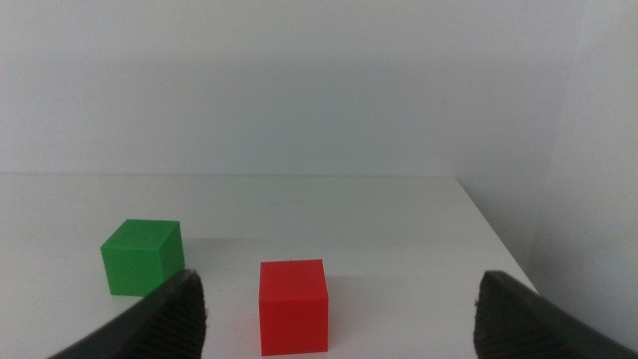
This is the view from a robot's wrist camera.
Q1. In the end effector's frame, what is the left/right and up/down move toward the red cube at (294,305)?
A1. 22 millimeters left / 117 millimeters down.

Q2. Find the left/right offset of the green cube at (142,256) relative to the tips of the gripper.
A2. 155 millimeters left.

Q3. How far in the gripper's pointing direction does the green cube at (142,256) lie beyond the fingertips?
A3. 233 millimeters.

